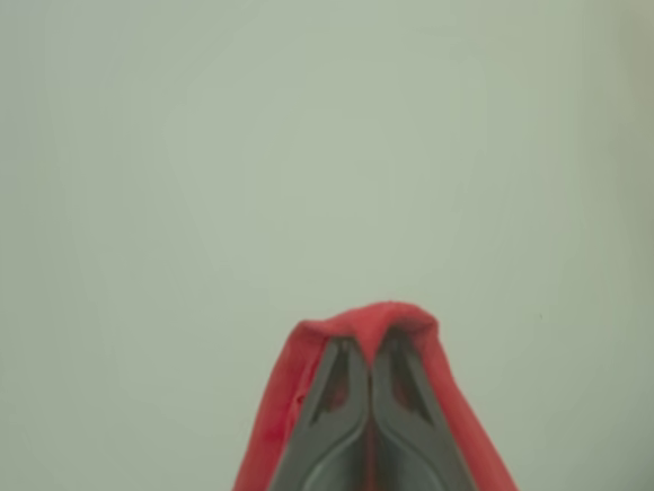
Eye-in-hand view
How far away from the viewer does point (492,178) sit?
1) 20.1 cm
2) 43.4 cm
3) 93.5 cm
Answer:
3) 93.5 cm
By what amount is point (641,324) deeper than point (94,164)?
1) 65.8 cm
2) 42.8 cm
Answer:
2) 42.8 cm
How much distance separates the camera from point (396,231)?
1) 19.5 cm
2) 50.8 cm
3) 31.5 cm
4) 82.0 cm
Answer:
4) 82.0 cm
